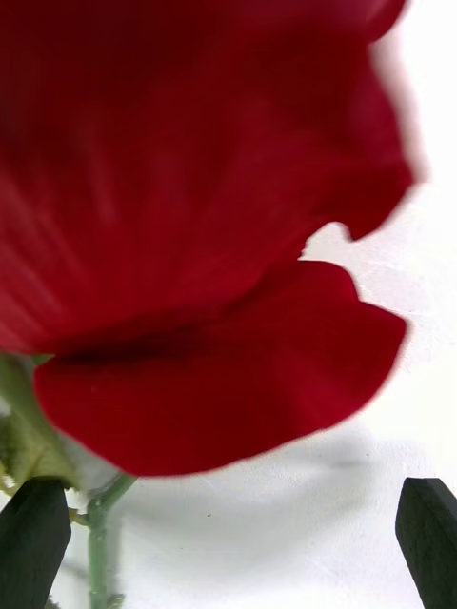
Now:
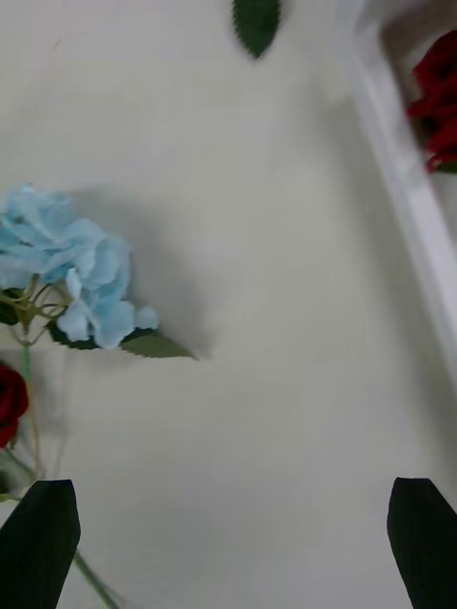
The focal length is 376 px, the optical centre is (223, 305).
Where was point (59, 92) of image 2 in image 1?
out of view
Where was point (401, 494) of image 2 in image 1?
on the gripper
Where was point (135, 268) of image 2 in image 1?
out of view
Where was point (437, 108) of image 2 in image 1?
out of view
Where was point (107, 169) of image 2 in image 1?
out of view
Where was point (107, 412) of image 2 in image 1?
out of view
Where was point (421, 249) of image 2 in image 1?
out of view
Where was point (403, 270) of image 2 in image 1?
out of view
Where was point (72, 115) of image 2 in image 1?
out of view
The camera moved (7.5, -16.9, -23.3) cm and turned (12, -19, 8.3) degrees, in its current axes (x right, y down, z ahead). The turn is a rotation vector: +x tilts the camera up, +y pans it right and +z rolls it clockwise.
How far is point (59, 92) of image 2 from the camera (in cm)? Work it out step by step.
Same point in image 1: out of view, so can't triangulate
Estimated depth ≈ 26.3 cm
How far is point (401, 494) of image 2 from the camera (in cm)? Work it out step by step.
Same point in image 1: it moves with the camera, so can't triangulate
Estimated depth ≈ 9.2 cm
